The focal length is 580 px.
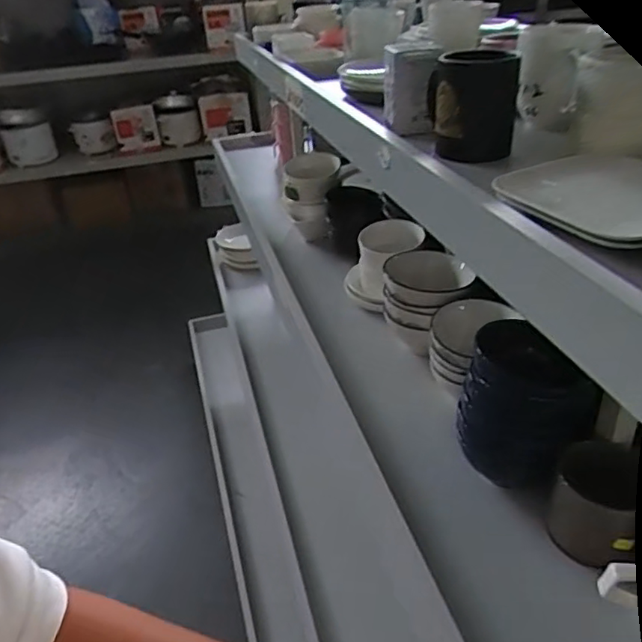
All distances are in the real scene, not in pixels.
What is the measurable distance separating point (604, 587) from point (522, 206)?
31.6 centimetres

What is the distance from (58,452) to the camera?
7.701ft

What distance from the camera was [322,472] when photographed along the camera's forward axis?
1.40 meters

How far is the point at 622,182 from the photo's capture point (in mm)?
507

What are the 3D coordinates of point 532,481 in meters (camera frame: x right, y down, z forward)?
(0.209, 0.159, 0.576)

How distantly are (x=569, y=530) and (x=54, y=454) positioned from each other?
2.25 m

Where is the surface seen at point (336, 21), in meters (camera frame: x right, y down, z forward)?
(0.037, -0.722, 1.402)

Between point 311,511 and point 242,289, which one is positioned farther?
point 242,289

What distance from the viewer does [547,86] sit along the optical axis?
0.65m

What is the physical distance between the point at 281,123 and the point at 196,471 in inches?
51.43

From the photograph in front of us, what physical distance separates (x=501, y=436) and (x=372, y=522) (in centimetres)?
84.4

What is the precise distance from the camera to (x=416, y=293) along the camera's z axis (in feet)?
2.48

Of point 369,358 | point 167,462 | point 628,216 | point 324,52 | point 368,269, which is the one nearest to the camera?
point 628,216

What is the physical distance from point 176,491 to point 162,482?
74 millimetres

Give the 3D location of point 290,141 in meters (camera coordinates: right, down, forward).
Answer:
(-0.083, -0.494, 1.596)

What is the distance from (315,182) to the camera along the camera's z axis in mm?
1121

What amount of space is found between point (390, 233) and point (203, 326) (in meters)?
1.61

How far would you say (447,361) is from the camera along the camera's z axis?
669mm

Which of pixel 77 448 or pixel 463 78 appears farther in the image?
pixel 77 448

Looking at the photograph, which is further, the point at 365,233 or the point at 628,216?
the point at 365,233

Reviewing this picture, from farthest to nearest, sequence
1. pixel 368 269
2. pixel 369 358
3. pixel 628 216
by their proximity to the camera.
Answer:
pixel 369 358, pixel 368 269, pixel 628 216

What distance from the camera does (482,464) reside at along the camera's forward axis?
0.59 m

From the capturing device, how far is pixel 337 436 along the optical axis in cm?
138.6
